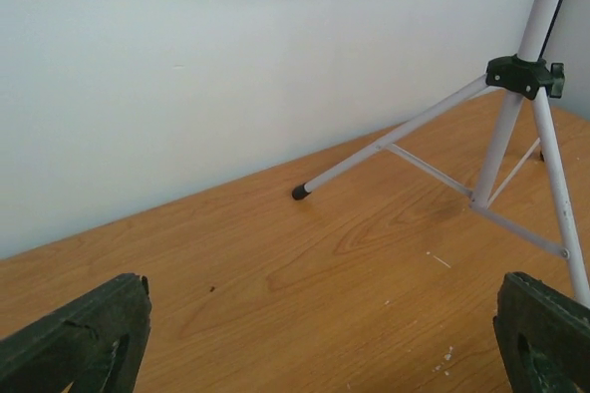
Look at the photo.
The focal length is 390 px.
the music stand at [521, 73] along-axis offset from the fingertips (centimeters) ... 29
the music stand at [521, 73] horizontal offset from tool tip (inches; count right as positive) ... 7
